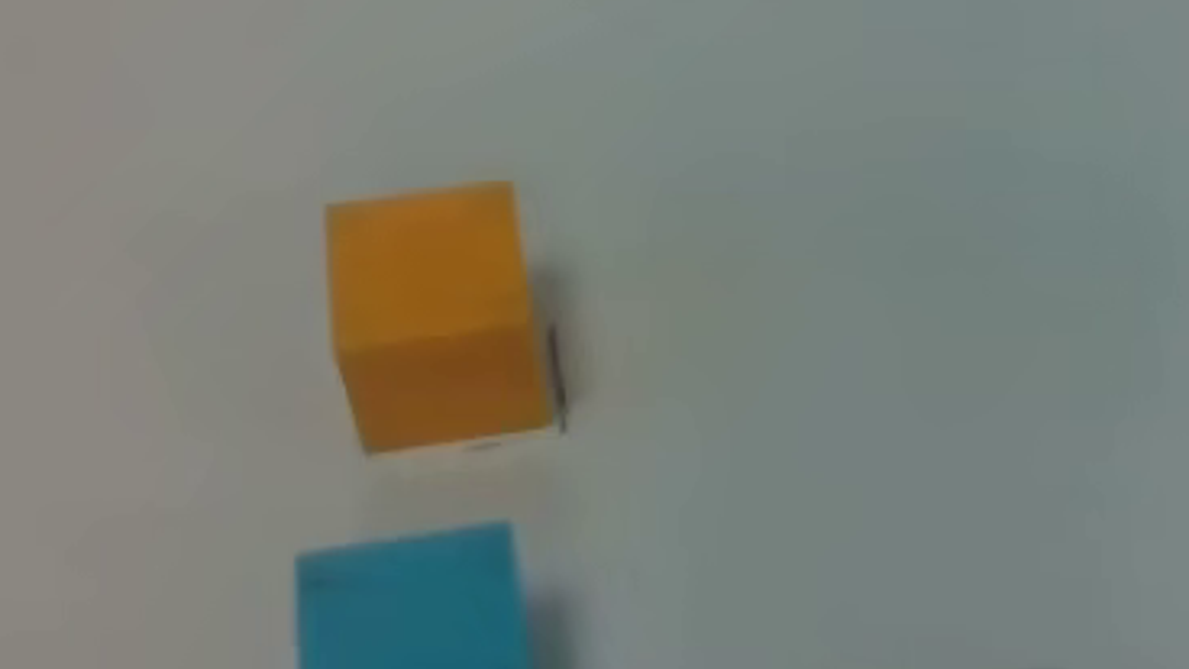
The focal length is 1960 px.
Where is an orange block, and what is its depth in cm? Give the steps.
Location: (434, 340)
Opposite edges: (412, 194), (455, 442)
Apparent size = sqrt((455 - 412)^2 + (442 - 194)^2) = 252 px
Physical size ≈ 5.5 cm
Distance from the camera = focal length * physical size / apparent size = 1960 * 5.5 / 252 = 42.8 cm
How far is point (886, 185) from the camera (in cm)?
49.6
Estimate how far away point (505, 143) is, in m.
0.50
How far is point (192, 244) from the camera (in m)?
0.47
